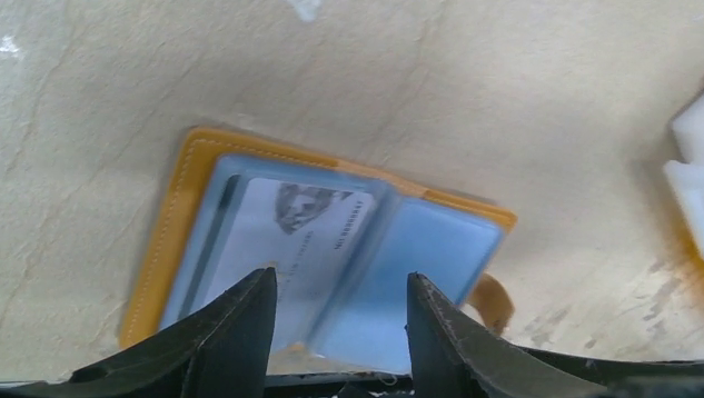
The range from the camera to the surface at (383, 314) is 22.9 cm.
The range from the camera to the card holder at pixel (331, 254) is 19.8 cm.
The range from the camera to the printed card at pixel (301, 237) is 18.8 cm.
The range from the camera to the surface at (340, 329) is 22.5 cm.
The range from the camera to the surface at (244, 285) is 12.5 cm.
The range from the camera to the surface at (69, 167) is 15.3 cm.
